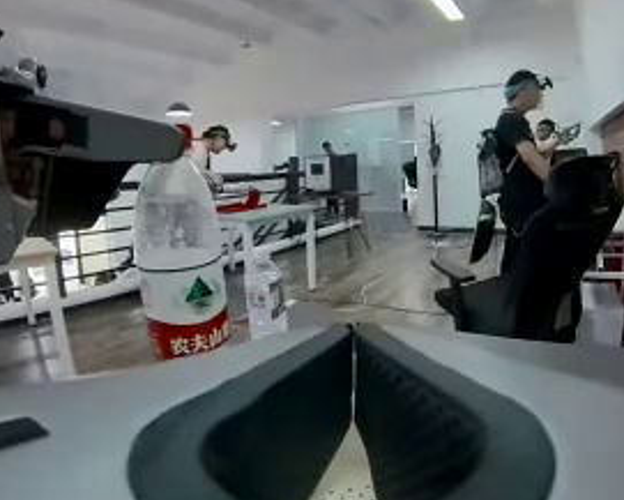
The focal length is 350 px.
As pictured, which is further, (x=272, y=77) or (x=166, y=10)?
(x=272, y=77)

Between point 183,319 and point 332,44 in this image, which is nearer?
point 183,319

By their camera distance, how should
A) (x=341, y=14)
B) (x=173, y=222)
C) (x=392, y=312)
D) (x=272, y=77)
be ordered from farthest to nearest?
(x=272, y=77) > (x=341, y=14) > (x=392, y=312) > (x=173, y=222)

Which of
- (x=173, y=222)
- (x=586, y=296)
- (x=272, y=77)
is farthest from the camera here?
(x=272, y=77)

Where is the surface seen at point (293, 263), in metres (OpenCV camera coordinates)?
(-0.213, 0.163, 4.099)

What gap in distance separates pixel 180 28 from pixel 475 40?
469.2cm

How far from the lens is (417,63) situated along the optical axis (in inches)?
176.92

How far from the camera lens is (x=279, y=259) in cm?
431.0

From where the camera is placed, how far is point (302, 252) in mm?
4602

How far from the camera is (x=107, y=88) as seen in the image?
17.824ft

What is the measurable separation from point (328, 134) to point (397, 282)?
121.60 inches

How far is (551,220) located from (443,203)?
13.315 feet

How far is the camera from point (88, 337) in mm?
2456

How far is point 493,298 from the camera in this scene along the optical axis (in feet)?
4.504

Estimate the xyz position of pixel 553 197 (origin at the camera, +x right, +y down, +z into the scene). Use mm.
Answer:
(781, -136, 967)

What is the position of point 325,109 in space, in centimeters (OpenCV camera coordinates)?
(20.2, -231.1, 543.5)

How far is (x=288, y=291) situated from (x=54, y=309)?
194.5 centimetres

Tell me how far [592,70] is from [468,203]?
8.139ft

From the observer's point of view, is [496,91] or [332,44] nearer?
[496,91]

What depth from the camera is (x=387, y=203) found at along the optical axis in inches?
210.01

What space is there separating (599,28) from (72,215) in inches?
129.29

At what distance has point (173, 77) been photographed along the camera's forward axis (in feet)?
19.037

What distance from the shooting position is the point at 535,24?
11.192 feet
